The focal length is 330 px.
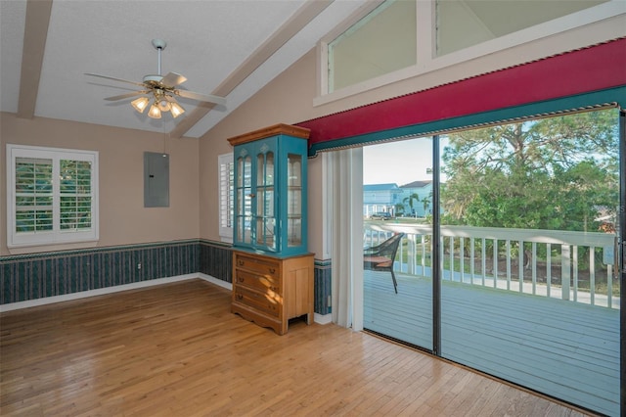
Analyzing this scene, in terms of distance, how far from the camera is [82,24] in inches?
128

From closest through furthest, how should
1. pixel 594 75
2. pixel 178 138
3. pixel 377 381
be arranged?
pixel 594 75 < pixel 377 381 < pixel 178 138

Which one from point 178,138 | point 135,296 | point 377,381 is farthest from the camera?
point 178,138

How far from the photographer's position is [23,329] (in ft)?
12.8

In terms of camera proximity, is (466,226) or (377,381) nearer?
(377,381)

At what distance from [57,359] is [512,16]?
16.2ft

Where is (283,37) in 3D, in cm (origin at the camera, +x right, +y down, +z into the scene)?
(-33, -189, 369)

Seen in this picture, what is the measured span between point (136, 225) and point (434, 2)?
17.7ft

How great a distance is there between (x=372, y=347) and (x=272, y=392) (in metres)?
1.18

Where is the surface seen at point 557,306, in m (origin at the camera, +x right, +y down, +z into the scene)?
(2.28, 0.92, 3.11)

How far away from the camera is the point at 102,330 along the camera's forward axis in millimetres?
3857

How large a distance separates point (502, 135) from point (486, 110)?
0.87 m

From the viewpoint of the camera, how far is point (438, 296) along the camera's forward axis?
3.14 m

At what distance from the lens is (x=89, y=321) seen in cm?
414

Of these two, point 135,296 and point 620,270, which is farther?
point 135,296

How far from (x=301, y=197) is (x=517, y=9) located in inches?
104

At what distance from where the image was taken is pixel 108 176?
5395 millimetres

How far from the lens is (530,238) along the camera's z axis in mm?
3240

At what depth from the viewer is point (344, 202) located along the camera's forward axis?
3.79 metres

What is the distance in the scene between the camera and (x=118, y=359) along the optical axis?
3143mm

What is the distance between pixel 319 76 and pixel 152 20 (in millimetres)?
1821

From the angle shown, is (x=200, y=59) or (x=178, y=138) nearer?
(x=200, y=59)

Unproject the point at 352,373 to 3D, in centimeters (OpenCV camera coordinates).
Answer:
(34, 142, 287)
